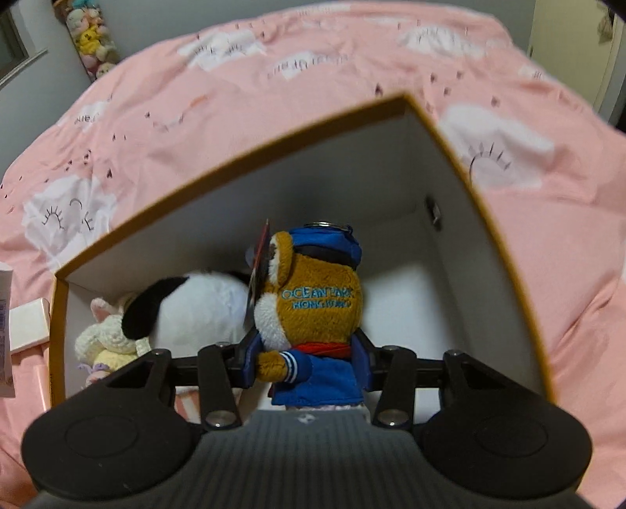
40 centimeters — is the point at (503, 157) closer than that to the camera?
yes
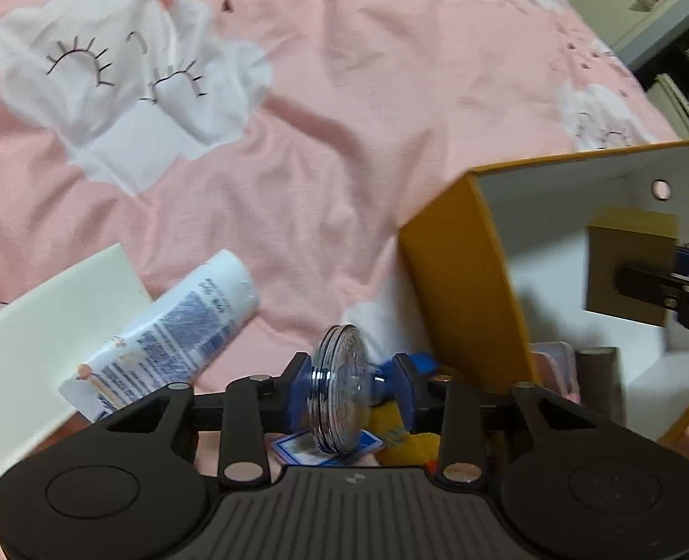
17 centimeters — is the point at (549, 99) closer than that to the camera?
no
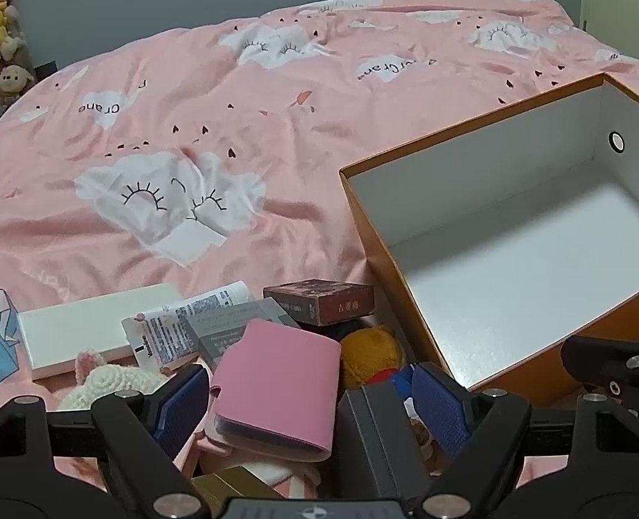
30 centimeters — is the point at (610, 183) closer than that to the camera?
no
